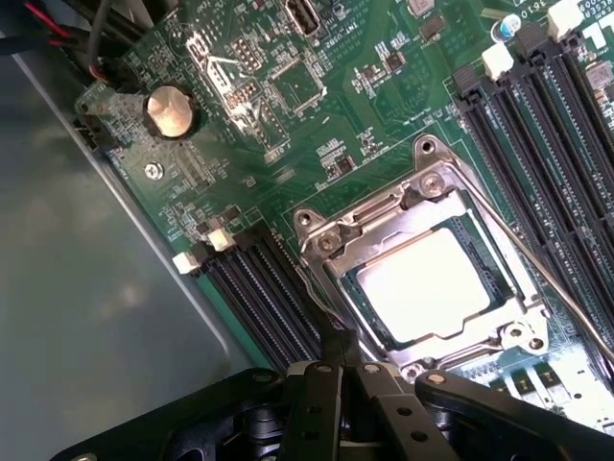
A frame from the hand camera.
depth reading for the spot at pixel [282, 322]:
174 millimetres
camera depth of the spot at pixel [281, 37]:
139 millimetres
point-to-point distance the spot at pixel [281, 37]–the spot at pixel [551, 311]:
149 millimetres
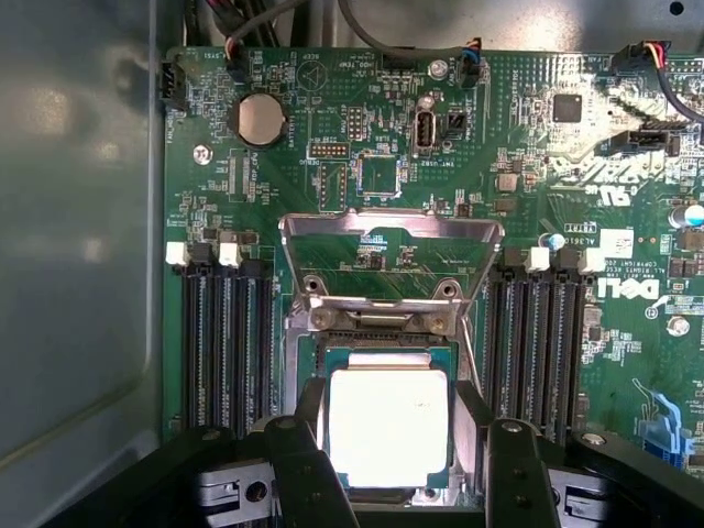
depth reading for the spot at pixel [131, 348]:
163 millimetres
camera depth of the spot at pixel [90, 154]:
136 millimetres
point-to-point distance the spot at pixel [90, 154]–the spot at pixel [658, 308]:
216 millimetres
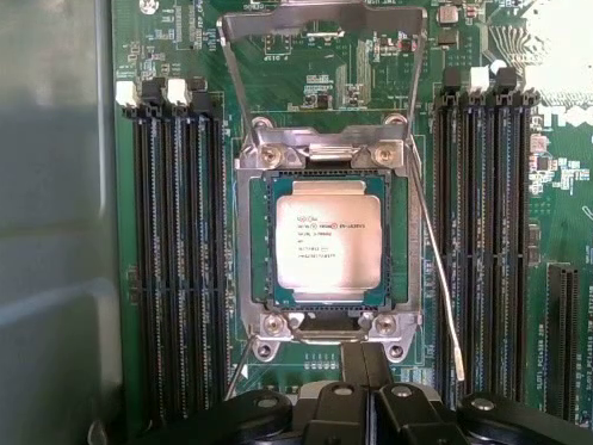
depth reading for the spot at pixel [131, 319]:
207 millimetres
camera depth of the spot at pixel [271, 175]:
192 millimetres
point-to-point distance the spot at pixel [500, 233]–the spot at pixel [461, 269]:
21 millimetres
